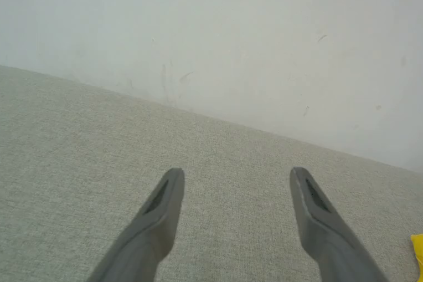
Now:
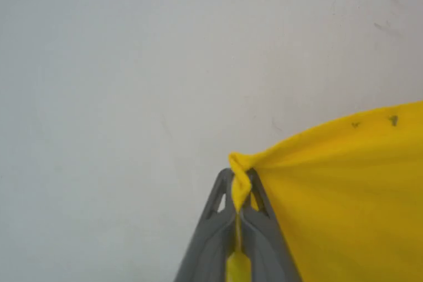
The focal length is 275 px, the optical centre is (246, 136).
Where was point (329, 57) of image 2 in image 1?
out of view
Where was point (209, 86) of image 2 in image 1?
out of view
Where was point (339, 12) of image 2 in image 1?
out of view
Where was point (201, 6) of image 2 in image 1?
out of view
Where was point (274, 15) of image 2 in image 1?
out of view
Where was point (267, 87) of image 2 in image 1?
out of view
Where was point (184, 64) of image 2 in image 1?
out of view
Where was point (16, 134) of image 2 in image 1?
out of view
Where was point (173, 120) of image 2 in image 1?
out of view
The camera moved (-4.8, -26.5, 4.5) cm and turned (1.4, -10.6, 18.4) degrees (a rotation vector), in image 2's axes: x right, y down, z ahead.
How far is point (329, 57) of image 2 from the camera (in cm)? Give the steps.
Match in image 1: out of view, so can't triangulate
Depth by eye ≈ 27.8 cm
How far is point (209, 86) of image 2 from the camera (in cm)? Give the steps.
Match in image 1: out of view, so can't triangulate
Depth by eye ≈ 29.7 cm
